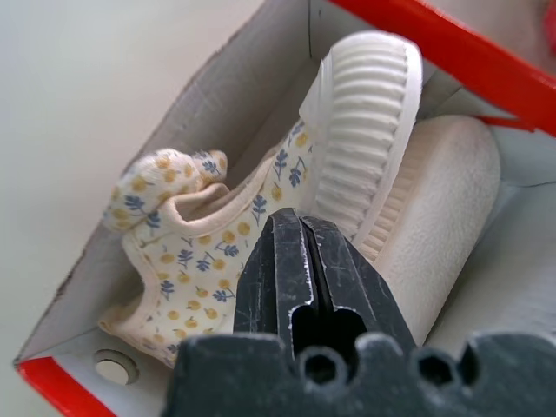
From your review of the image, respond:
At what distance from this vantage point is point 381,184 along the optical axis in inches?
3.57

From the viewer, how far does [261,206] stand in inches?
4.87

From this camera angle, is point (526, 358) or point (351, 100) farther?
point (351, 100)

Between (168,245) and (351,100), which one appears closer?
(351,100)

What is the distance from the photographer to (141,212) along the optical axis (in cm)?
11.8

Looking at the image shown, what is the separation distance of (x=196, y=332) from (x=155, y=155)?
0.068 meters

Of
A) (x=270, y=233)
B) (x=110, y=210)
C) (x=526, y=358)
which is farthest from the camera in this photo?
(x=110, y=210)

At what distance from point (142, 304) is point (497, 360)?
0.124 m

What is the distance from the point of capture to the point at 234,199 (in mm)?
127

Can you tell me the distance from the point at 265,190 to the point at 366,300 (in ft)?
0.227

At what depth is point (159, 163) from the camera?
0.115 metres

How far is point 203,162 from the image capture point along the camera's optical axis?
0.434ft

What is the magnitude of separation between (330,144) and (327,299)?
0.051 metres

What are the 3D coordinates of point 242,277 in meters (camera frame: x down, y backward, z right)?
(0.013, -0.067, -0.006)

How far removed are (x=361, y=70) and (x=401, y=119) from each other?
0.017 metres

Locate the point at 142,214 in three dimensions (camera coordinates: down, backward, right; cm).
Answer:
(0.2, -11.9, -4.5)

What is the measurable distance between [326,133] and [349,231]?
29 mm

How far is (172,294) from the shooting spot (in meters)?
0.137

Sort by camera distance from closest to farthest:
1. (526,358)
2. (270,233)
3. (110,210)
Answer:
(526,358)
(270,233)
(110,210)

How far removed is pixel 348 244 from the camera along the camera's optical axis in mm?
75

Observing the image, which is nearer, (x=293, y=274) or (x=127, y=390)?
(x=293, y=274)

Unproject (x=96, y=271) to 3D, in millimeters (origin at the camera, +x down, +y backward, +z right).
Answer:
(24, -129, -67)

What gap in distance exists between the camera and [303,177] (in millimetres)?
111
